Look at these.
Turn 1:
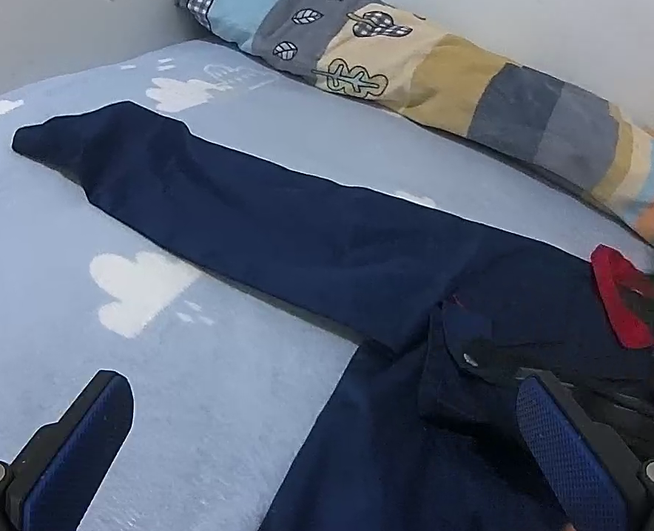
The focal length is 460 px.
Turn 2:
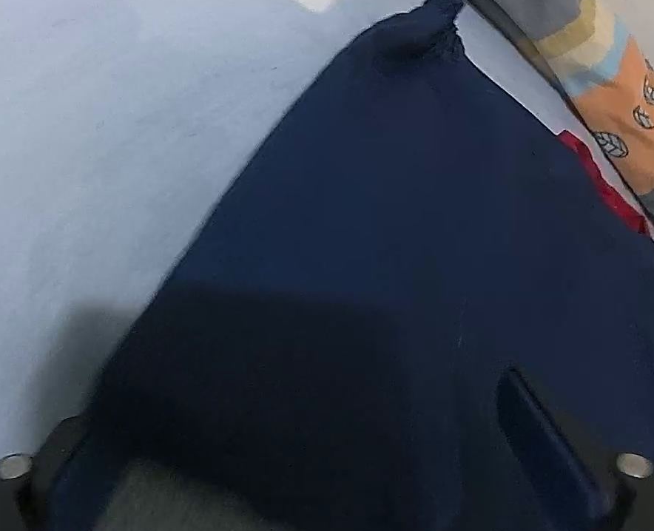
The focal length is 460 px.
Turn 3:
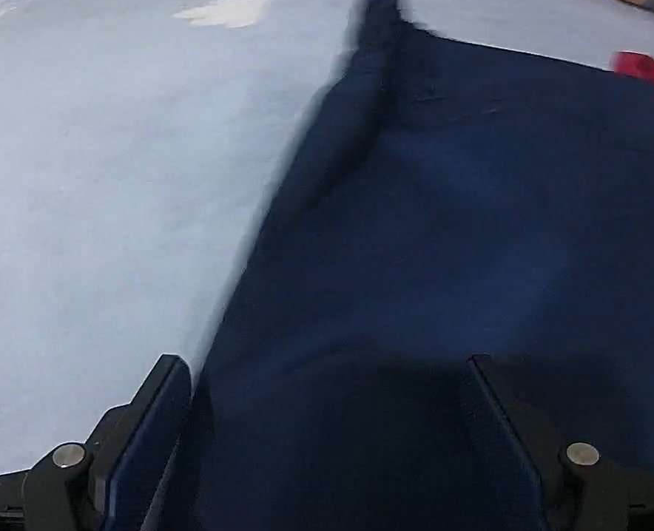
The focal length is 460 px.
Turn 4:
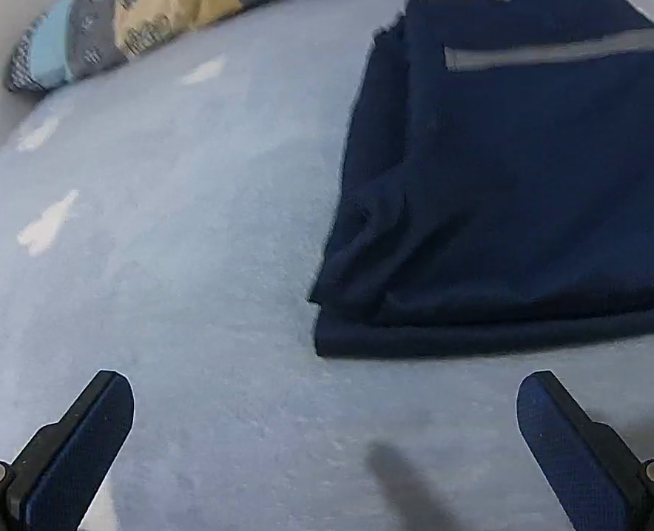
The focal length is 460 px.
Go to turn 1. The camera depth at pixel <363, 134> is 64 cm.
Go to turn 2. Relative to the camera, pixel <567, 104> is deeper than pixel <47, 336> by 41 cm.
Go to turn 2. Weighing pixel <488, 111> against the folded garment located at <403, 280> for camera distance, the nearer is the folded garment located at <403, 280>.
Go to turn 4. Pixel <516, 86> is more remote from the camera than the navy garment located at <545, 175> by 4 cm.
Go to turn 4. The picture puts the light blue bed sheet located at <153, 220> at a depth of 36 cm.
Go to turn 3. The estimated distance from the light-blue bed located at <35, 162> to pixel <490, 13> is 37 cm.
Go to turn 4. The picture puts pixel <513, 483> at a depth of 16 cm.
